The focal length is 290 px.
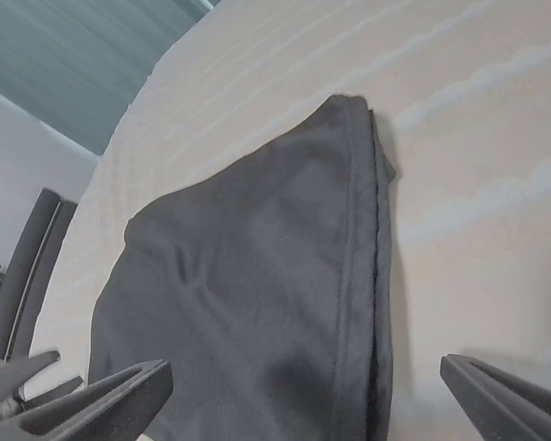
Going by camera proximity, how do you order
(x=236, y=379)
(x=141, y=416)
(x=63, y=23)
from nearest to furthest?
(x=141, y=416)
(x=236, y=379)
(x=63, y=23)

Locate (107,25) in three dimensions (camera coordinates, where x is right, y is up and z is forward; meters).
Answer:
(-0.979, 1.100, 1.386)

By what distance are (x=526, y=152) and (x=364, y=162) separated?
84 millimetres

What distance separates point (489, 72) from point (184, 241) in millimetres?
257

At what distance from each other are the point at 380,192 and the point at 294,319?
0.259 ft

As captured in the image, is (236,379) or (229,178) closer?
(236,379)

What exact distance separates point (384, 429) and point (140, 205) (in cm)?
40.3

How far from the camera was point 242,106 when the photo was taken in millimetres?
333

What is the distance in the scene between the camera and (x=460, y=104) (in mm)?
146

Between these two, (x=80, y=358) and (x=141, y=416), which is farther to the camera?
(x=80, y=358)

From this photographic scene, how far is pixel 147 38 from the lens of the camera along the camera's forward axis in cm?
148.1

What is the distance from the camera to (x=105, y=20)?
1357 millimetres

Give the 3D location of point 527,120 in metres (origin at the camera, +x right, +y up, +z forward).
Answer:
(0.127, 0.051, 0.114)

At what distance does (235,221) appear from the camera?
0.716 ft

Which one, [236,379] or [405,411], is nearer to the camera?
[405,411]

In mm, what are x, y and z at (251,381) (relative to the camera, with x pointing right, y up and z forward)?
(-13, -85, 145)

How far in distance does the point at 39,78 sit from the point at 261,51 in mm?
2128

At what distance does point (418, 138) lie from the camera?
0.16m

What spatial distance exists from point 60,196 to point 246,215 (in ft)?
7.58

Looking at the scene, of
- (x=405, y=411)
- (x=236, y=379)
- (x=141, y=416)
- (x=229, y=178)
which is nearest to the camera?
(x=141, y=416)

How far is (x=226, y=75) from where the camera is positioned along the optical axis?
0.44 metres

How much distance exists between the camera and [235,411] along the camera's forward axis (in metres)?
0.15

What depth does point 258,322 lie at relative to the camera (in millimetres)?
160
